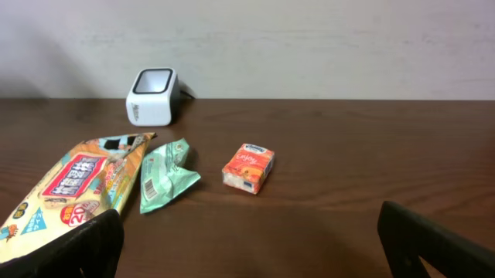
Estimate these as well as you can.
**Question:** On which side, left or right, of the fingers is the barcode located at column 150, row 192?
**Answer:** Left, that's it.

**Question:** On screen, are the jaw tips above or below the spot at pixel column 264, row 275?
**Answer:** In the picture, the jaw tips are above the spot at pixel column 264, row 275.

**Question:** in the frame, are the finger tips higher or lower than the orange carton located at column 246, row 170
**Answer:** The finger tips are lower in the frame.

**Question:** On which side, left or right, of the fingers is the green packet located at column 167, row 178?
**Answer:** Left, that's it.

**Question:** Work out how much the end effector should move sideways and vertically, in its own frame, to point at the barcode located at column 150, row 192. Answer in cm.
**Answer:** Shift 11.8 cm left and 11.9 cm down.

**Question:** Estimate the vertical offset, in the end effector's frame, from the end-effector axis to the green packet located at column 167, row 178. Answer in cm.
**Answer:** You'd move 10.4 cm down.

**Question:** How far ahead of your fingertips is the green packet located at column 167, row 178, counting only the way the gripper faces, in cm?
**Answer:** Approximately 18.9 cm.

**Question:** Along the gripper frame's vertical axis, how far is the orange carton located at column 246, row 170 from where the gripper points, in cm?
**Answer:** Go 10.5 cm down.

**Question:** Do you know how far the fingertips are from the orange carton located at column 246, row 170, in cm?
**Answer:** I estimate 23.6 cm.

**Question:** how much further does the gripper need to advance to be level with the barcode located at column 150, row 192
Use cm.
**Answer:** 18.1 cm or so.

